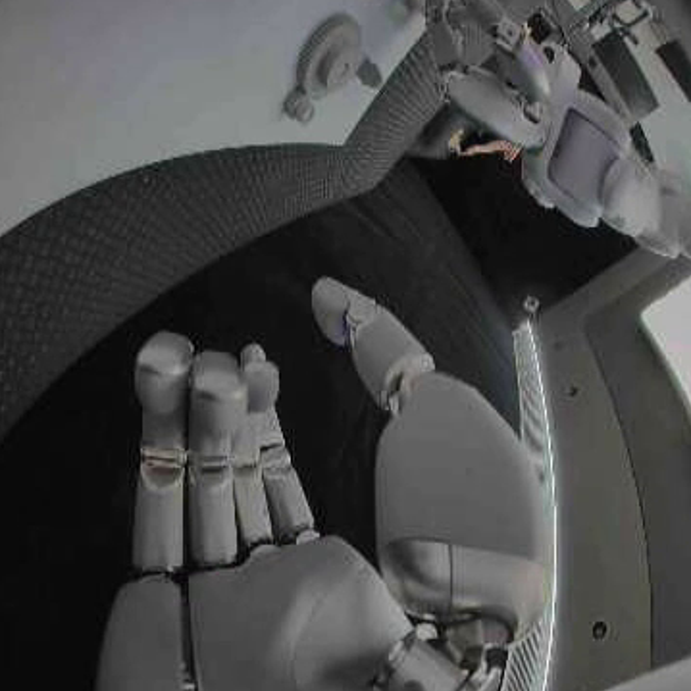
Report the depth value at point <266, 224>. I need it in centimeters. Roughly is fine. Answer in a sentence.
Point <266, 224> sits 33 cm from the camera.

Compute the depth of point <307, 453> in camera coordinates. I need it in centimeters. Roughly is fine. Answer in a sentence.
Relative to the camera, point <307, 453> sits at a depth of 61 cm.

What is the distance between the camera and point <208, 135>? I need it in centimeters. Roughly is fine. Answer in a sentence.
The distance between the lens and point <208, 135> is 14 cm.

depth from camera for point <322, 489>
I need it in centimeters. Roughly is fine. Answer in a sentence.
From the viewpoint of this photo, point <322, 489> is 60 cm away.

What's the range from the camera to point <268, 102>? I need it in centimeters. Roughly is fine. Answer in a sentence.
From the lens, point <268, 102> is about 16 cm away.

